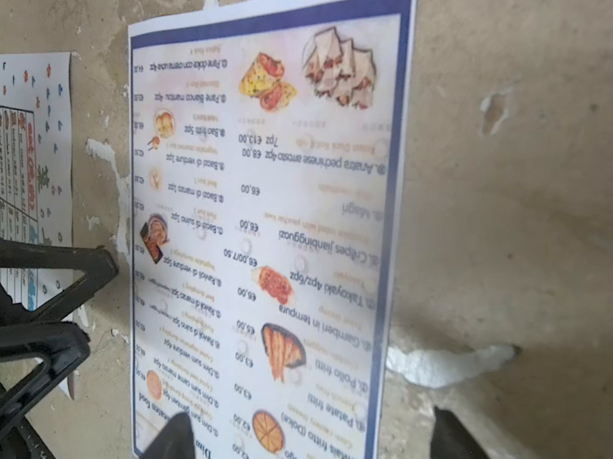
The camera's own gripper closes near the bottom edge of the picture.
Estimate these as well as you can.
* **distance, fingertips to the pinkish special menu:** 100 millimetres.
